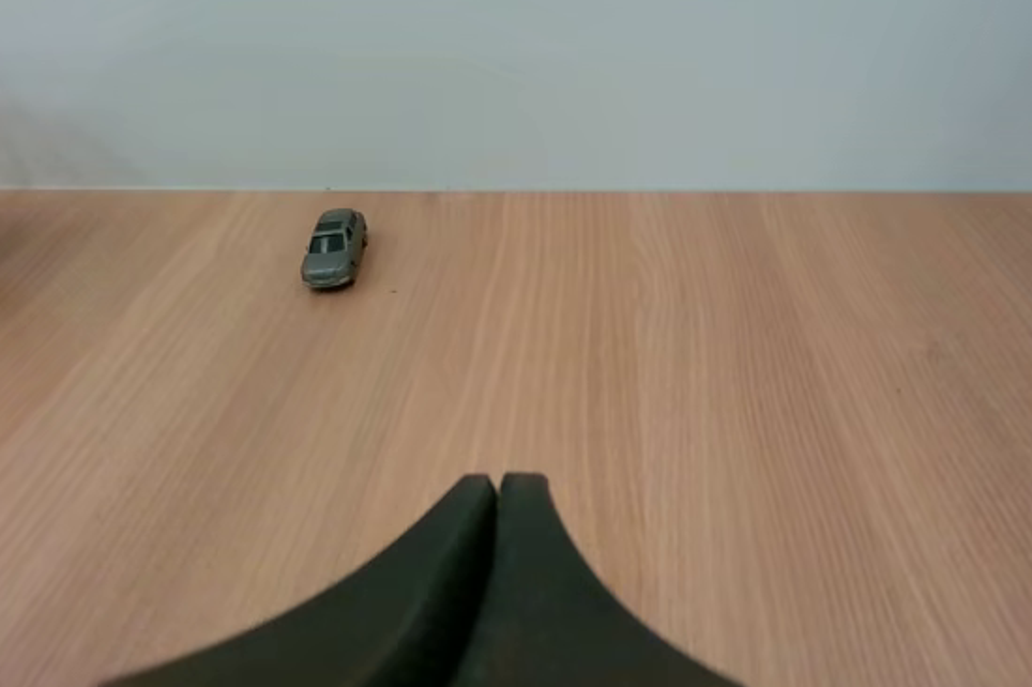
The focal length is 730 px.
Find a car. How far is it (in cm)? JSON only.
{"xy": [338, 243], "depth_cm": 39.7}
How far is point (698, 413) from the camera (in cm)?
31.4
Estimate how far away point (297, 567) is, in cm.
25.2
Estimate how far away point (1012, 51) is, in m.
0.43
